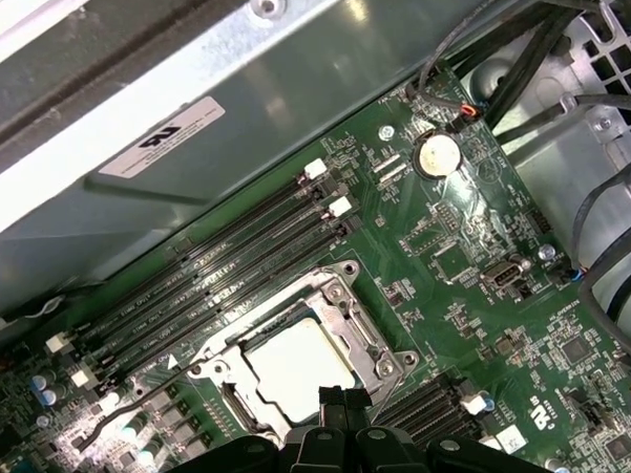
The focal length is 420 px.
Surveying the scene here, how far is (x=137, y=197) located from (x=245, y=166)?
0.203ft

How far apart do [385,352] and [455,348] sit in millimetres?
37

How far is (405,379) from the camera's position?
0.691 feet

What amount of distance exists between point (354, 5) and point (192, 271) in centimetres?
15.2

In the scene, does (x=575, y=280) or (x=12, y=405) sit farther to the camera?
(x=12, y=405)

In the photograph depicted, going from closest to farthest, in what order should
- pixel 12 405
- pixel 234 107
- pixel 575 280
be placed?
pixel 234 107, pixel 575 280, pixel 12 405

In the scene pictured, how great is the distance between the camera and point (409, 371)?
21.0cm

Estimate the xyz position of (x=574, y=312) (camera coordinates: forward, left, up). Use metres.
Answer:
(0.209, -0.133, -0.039)

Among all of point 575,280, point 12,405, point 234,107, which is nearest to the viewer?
point 234,107

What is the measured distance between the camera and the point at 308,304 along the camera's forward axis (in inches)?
8.04

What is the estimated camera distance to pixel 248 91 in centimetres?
10.2

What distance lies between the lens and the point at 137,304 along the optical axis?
0.210 m

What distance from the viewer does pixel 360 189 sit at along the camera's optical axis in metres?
0.207

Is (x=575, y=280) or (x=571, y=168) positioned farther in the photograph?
(x=571, y=168)

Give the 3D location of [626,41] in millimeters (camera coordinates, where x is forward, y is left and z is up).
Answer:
(183, -139, 87)

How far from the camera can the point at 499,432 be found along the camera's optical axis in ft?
0.698

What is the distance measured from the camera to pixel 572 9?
0.198 metres

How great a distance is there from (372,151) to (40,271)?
14.9cm

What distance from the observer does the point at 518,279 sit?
0.674ft

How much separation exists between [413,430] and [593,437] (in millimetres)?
96

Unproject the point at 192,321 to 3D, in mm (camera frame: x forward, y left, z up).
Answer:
(209, 62, -43)

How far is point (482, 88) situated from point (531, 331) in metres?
0.130

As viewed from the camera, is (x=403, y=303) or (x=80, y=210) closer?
(x=80, y=210)
